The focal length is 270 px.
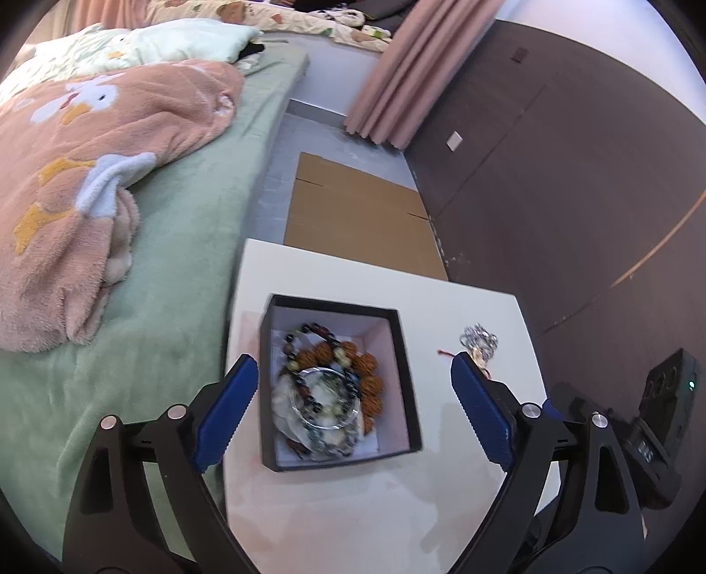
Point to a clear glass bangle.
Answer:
(327, 398)

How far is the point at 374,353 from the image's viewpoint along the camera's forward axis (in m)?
0.231

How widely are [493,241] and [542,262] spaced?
0.786 ft

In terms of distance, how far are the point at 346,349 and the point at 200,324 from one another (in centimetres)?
12.8

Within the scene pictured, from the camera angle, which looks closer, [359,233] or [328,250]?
[328,250]

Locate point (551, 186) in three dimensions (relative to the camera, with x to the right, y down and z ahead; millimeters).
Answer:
(667, -326, 692)

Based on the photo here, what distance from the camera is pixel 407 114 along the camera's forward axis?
1.398 meters

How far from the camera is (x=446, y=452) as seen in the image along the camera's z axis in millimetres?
229

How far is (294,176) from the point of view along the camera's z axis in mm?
1093

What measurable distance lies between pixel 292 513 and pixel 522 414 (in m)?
0.186

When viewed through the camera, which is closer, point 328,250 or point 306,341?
point 306,341

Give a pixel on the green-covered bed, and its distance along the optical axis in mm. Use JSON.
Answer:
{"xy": [185, 247], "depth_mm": 235}

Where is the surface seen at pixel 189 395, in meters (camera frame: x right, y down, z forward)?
(-0.128, 0.088, 0.172)

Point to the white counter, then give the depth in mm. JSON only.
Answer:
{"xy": [353, 507], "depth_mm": 168}

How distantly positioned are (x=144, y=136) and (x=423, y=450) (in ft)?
1.544

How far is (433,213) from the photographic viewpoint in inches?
51.42

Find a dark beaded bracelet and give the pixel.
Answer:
[309,348]

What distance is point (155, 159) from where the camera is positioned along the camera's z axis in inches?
8.84

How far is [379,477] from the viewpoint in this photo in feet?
0.632

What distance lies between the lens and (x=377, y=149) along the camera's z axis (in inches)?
62.64

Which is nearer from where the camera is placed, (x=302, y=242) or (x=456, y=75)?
(x=302, y=242)
